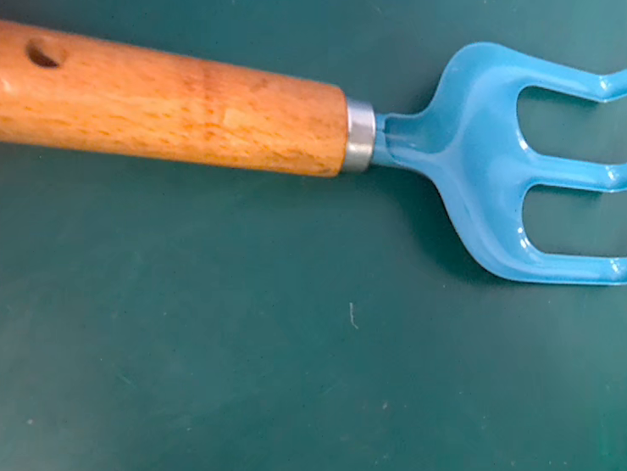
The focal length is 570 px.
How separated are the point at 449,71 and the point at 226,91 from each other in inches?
2.64

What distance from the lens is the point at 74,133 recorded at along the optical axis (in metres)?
0.140

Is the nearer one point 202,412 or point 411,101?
point 202,412

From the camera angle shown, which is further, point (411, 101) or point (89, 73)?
point (411, 101)

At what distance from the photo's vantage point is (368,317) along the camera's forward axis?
0.163 m

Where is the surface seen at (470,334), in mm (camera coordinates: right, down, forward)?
(48, 29, 169)

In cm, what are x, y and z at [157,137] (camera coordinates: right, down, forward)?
(-3.2, -1.9, 14.2)

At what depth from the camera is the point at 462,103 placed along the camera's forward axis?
17.1 centimetres

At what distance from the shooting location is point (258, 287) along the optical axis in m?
0.158

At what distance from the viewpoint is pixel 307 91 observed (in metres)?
0.150

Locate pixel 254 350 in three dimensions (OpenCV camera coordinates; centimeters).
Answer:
(-1.4, 2.9, 15.5)

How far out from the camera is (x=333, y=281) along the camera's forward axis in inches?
6.42

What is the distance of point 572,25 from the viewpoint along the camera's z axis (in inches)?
7.84

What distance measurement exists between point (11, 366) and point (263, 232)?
0.062 m

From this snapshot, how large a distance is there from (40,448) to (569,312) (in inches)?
5.96

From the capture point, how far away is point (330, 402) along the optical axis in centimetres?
15.6

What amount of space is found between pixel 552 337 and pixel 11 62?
0.501ft

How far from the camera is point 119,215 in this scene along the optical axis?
0.509 feet

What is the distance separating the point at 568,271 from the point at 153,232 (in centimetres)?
12.3

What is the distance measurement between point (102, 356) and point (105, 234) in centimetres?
2.7
